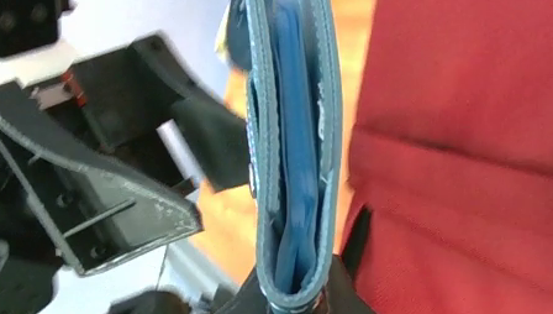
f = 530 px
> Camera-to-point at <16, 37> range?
The depth is 11.4 in.
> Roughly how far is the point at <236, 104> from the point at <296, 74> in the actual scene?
~24.7 in
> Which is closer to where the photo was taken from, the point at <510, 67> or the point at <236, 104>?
I'd say the point at <510, 67>.
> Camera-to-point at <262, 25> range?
The point at <262, 25> sits about 4.0 in away.
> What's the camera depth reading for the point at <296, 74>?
Depth: 4.0 in.
